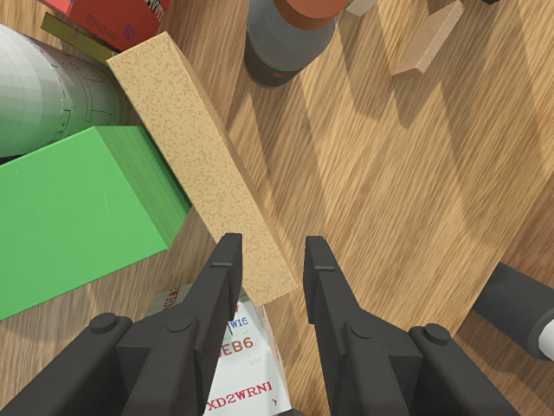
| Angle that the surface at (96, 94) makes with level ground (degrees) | 90 |
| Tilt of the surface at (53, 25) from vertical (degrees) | 90 |
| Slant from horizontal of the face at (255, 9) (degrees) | 72 |
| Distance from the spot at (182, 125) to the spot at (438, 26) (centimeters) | 20.8 |
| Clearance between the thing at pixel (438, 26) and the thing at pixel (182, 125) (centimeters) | 15.2 |
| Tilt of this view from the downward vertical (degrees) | 19 |
